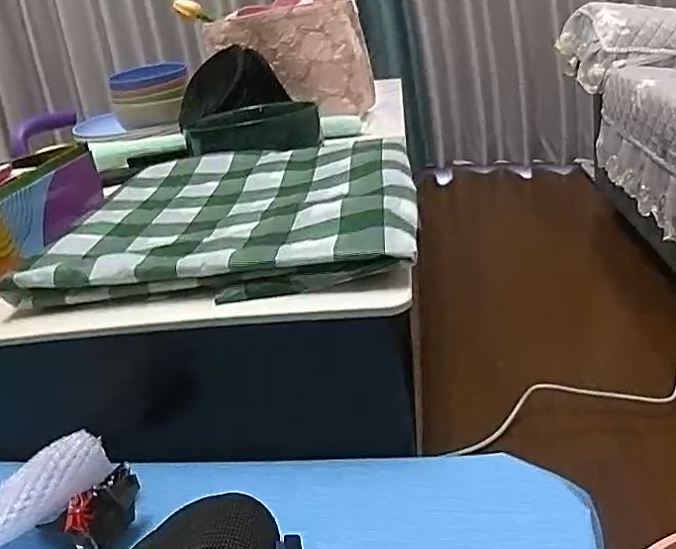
<question>What's the distance to point 661,249 from the camera position, in millimeters?</question>
<answer>1163 mm</answer>
<question>Could you figure out which of point 467,186 and point 625,272 is farther away?</question>
<answer>point 467,186</answer>
<question>Say which is nearer to the lens: point 294,110 or point 142,142.</question>
<answer>point 294,110</answer>
<question>Tell me the distance from the viewpoint to point 200,1. (in millimeters)</question>
<answer>1960 mm</answer>
<question>depth from camera for point 271,229
(in millimeters)</question>
<answer>378 mm</answer>
